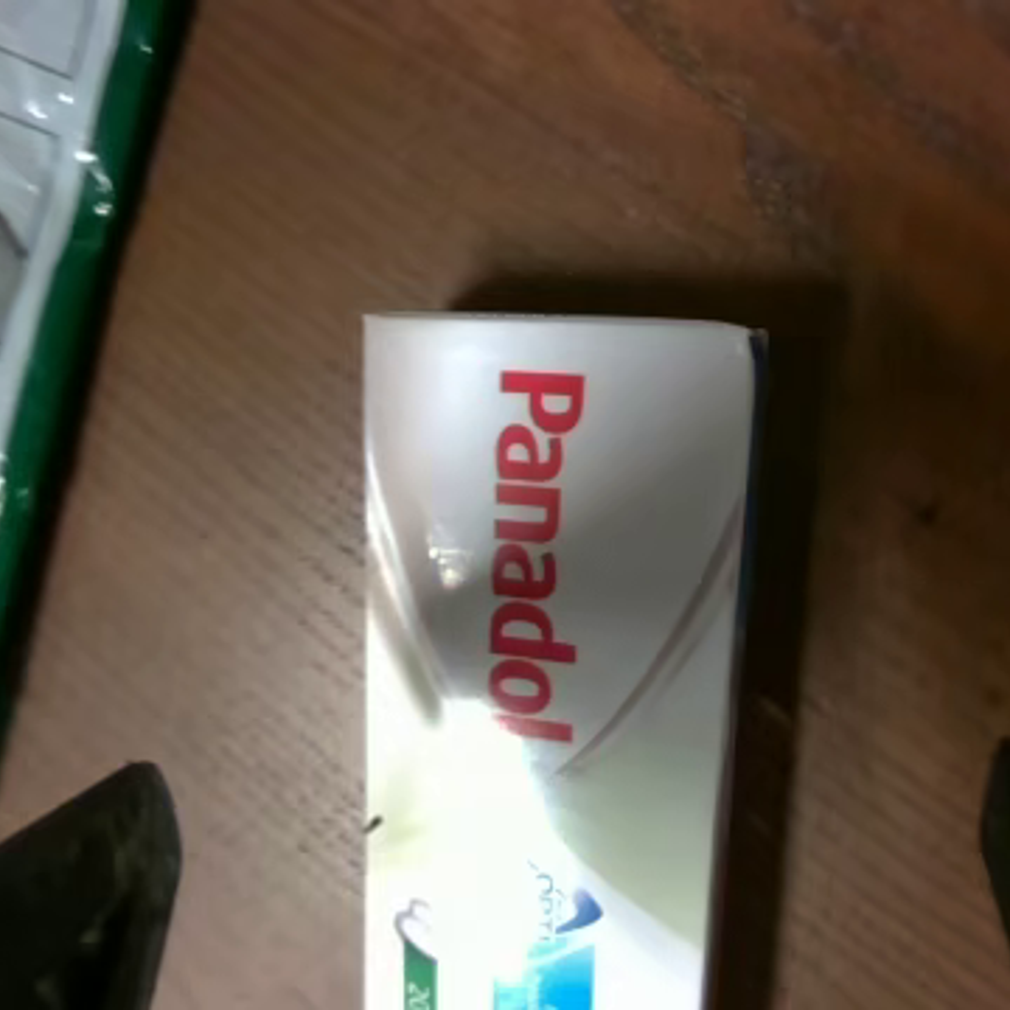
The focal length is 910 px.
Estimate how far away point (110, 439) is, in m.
0.162
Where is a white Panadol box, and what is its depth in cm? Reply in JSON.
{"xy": [556, 425], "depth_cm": 11.0}
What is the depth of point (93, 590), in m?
0.169
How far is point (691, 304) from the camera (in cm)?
12.8
